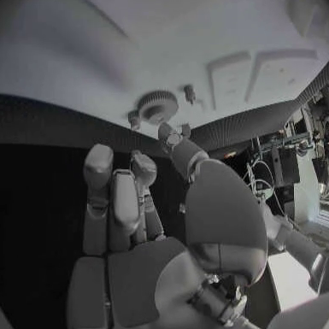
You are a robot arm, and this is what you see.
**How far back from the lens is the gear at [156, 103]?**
14.8 centimeters

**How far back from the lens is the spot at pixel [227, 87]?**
14.0 centimeters

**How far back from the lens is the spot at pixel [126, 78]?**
11.2 centimeters

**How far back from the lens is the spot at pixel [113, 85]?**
11.4 centimeters

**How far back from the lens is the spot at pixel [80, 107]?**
12.5 centimeters

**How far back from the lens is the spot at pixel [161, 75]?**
11.9 centimeters

